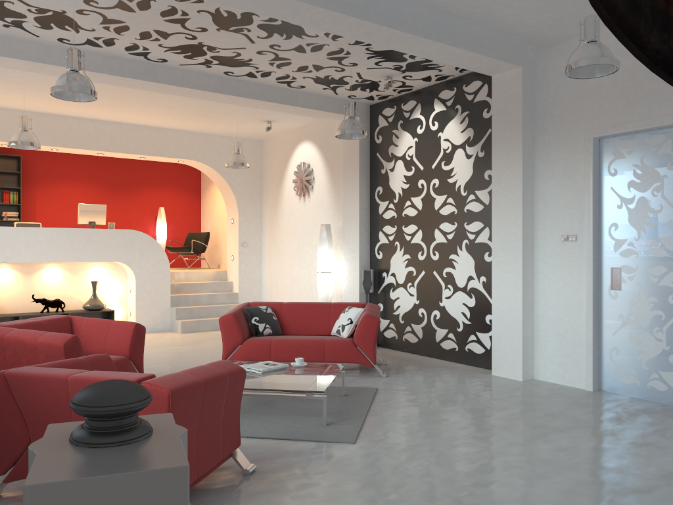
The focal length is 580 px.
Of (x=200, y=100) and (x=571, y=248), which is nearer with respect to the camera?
(x=571, y=248)

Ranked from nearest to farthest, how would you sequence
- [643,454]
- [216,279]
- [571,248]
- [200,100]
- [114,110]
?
1. [643,454]
2. [571,248]
3. [200,100]
4. [114,110]
5. [216,279]

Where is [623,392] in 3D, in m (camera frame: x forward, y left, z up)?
(5.54, -2.73, -1.33)

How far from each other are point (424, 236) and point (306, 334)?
2.02 meters

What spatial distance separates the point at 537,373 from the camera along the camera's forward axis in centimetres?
620

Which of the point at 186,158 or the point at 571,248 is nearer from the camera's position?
the point at 571,248

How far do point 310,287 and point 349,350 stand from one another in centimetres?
359

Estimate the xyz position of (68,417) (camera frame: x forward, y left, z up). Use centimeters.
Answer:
(296, 136, -84)

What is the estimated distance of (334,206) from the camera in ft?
30.3

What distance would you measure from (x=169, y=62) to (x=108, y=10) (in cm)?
140

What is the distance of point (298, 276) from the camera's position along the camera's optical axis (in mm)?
10141

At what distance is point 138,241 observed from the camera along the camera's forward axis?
9.84 m

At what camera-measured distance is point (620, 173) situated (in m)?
5.56

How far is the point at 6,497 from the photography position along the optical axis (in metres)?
3.22

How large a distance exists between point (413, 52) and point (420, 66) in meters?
1.09

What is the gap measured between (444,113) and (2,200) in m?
8.77

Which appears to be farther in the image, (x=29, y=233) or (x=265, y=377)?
(x=29, y=233)

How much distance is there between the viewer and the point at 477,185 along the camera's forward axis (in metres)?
6.87

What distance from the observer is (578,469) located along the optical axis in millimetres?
3629

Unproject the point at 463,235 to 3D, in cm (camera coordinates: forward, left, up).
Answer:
(705, -154, 20)

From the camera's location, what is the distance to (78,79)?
4.95m

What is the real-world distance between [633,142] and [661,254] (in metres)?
1.08

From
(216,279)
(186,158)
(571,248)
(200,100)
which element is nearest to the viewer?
(571,248)
